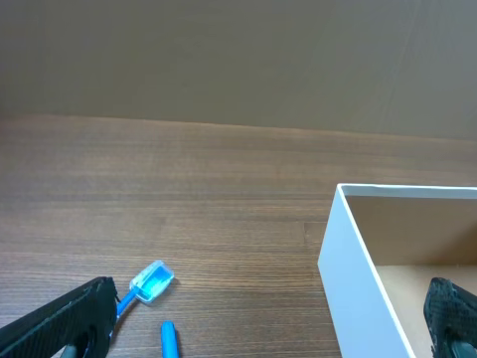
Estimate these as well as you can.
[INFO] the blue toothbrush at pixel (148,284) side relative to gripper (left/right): Left
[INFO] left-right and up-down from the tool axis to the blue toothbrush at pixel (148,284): Left by 0.109 metres, down by 0.135 metres
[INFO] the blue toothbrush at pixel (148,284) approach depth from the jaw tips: 0.142 metres
